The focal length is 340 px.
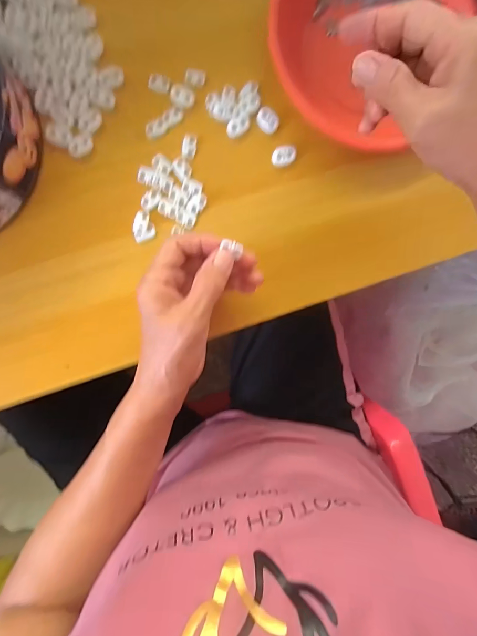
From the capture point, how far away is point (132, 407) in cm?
26.9

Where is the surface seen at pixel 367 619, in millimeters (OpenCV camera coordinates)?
(64, 151, 167)

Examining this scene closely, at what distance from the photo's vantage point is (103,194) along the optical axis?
0.312 m

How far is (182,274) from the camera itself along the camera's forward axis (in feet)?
0.896

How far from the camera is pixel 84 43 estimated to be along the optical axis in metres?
0.294

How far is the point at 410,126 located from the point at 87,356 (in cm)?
32.4

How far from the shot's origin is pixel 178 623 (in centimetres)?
17.9

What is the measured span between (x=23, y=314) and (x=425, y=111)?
0.359 m

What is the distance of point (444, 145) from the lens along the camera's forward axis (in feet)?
0.732

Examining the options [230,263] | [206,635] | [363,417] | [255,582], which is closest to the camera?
[206,635]

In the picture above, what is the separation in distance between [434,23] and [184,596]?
0.363 metres

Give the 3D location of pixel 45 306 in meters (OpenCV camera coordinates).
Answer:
(-0.181, -0.011, 0.315)

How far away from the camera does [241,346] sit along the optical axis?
43.9 centimetres

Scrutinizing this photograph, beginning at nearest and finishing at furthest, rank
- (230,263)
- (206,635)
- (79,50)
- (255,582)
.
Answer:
(206,635)
(255,582)
(230,263)
(79,50)

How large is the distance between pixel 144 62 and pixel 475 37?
0.261m

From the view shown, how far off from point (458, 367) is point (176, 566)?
0.509m

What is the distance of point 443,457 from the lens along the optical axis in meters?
0.926

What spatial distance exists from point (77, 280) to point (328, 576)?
0.302m

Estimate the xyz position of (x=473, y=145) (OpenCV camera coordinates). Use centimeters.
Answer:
(15.1, -11.0, 21.5)

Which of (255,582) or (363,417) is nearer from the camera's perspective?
(255,582)

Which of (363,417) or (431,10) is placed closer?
(431,10)

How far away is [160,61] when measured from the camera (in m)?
0.312
